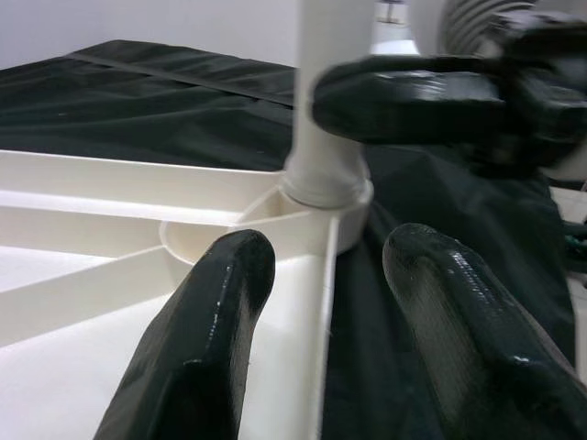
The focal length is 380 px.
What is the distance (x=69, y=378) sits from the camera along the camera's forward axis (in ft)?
0.526

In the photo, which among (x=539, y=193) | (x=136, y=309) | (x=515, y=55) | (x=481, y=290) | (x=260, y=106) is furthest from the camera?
(x=260, y=106)

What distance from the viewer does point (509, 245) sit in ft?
0.801

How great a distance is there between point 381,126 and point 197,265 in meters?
0.092

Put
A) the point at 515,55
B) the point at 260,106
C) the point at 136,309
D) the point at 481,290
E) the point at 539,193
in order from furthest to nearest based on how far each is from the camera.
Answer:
1. the point at 260,106
2. the point at 539,193
3. the point at 136,309
4. the point at 515,55
5. the point at 481,290

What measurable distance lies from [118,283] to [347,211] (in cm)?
12.5

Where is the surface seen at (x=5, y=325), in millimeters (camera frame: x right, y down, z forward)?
(-133, 48, 170)

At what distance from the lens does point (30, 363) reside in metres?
0.163

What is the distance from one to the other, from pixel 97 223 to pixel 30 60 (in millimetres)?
383

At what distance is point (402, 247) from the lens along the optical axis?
90 mm

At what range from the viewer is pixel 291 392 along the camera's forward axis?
147 mm

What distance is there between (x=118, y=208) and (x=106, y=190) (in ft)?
0.043

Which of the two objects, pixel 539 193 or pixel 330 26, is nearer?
pixel 330 26

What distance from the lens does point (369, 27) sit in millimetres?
166

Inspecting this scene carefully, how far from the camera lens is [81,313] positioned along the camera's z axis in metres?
0.178

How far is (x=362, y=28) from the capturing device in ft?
0.539

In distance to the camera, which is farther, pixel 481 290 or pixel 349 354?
pixel 349 354

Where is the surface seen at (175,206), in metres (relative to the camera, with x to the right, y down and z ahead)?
(-0.075, -0.009, 0.233)

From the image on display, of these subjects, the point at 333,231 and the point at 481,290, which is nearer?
the point at 481,290

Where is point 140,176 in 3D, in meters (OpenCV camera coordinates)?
(-0.094, -0.027, 0.225)

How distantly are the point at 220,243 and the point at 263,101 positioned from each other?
15.10 inches

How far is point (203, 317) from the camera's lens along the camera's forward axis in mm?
62

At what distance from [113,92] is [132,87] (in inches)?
1.16
